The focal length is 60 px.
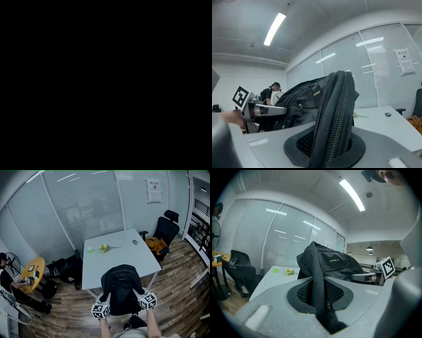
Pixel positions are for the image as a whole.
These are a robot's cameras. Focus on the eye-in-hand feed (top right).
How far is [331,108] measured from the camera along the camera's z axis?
0.261 feet

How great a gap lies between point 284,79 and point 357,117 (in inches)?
132.67

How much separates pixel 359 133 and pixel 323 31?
2380 millimetres

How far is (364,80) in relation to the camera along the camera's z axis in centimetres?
100.0

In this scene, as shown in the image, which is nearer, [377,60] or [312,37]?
[377,60]

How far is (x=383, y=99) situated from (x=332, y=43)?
5.553 feet

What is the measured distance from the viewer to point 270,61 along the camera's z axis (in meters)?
2.46

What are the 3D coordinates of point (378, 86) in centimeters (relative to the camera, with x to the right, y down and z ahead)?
(104.6, 1.2, 81.9)

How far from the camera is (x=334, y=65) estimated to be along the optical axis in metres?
1.45

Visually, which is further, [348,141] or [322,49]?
[322,49]

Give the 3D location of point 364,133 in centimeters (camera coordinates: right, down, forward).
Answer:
(5.5, 5.9, 5.1)

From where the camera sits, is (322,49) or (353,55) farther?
(322,49)

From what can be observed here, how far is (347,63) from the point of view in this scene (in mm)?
1242

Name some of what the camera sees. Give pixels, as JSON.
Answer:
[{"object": "backpack", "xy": [302, 104]}]

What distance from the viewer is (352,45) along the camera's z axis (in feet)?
3.88

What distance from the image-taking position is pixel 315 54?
6.235 ft

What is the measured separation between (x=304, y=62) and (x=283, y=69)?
1639 millimetres

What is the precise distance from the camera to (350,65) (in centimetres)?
119.7
